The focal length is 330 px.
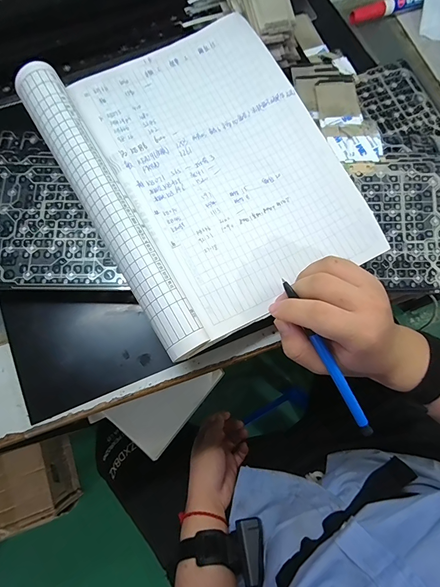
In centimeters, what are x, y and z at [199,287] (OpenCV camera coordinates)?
(-1.7, -0.5, 28.1)

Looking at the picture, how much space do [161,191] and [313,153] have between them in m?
0.15

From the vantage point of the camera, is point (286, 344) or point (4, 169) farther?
point (4, 169)

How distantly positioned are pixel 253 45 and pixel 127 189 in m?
0.20

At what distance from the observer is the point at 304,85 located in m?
0.37

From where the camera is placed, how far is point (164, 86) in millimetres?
343

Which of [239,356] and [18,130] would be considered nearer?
[239,356]

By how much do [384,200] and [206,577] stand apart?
1.486ft

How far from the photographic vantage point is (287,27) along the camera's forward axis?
353 millimetres

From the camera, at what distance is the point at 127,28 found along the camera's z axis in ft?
1.31

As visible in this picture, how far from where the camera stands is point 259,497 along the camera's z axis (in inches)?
17.78

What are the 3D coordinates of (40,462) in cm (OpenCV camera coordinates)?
(-47.2, 44.6, 87.3)

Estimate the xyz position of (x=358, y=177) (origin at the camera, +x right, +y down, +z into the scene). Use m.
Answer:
(0.132, -0.110, 0.320)

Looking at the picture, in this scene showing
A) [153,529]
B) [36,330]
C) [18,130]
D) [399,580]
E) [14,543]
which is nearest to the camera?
[399,580]

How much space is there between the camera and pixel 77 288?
295mm

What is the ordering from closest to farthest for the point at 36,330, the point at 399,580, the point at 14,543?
1. the point at 399,580
2. the point at 36,330
3. the point at 14,543

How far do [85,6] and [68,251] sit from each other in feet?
0.90

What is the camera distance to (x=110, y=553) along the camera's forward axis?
130.8cm

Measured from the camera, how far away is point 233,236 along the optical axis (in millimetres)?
298

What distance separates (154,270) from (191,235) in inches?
2.20

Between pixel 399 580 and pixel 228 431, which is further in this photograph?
pixel 228 431

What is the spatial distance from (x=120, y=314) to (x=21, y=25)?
33.1 centimetres

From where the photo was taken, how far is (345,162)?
32.3 centimetres
